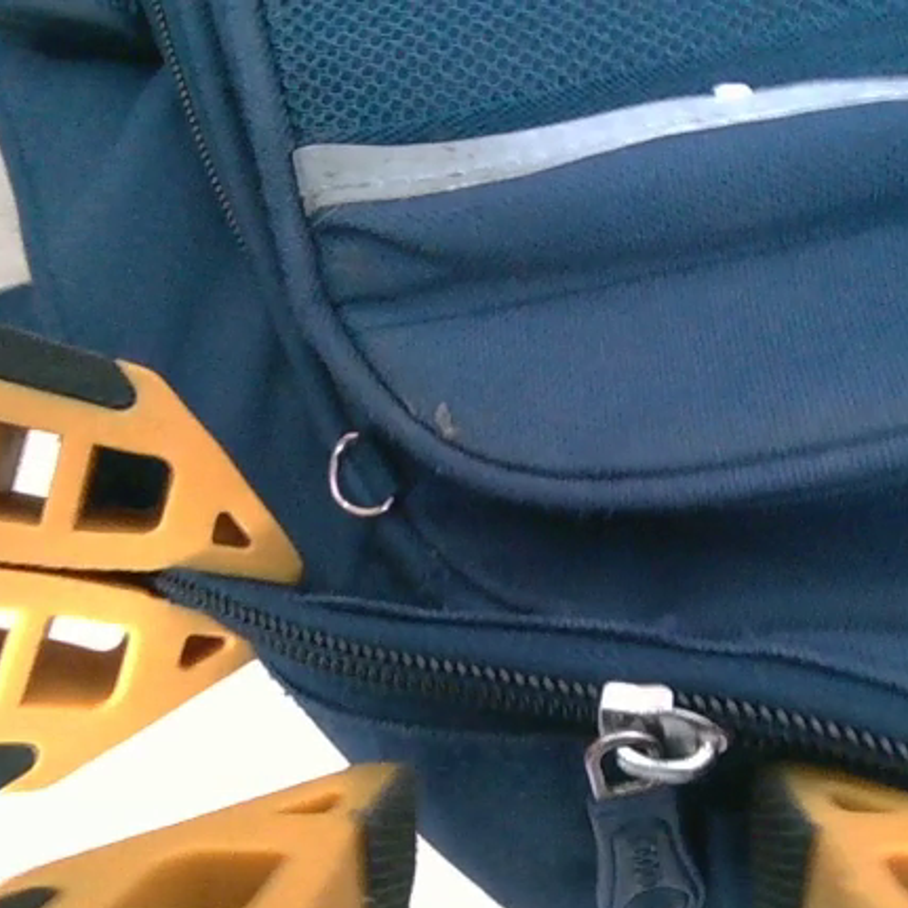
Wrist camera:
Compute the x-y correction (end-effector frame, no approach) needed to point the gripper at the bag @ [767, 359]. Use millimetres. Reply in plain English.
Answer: Needs 21 millimetres to the right and 43 millimetres up to point at the bag.
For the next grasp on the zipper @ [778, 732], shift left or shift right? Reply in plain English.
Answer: The answer is right.
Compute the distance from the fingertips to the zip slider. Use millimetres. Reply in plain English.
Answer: About 19 millimetres.
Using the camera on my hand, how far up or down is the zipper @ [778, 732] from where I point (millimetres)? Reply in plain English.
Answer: You need 19 millimetres up.
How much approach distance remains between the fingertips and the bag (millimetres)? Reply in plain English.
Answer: Close to 27 millimetres.
